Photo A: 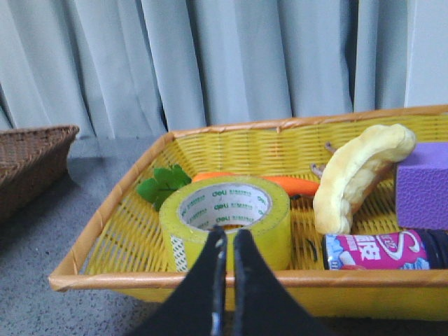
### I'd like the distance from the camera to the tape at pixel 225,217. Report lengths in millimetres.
349 mm.

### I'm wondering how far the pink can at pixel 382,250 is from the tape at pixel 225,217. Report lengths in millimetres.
161 mm.

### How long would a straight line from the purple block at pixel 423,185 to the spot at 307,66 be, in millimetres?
346 mm.

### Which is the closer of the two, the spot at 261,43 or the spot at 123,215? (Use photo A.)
The spot at 123,215.

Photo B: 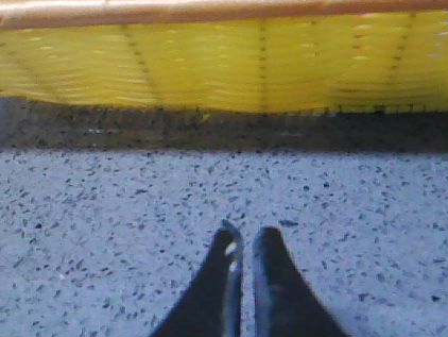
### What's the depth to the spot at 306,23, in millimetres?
156 mm.

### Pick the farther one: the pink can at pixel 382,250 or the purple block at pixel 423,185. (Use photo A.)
The purple block.

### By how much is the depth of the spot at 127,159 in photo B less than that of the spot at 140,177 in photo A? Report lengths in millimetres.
154 mm.

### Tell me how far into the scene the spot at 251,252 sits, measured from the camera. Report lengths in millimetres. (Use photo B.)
101 mm.

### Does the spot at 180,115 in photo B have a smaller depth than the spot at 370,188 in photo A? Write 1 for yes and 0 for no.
1

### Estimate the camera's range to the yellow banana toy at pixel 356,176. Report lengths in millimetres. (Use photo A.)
312 mm.

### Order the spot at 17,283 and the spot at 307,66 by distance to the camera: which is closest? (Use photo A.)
The spot at 17,283.

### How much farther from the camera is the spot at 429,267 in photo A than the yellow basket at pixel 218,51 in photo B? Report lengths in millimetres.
39 mm.

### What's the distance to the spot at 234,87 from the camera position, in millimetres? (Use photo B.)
196 mm.

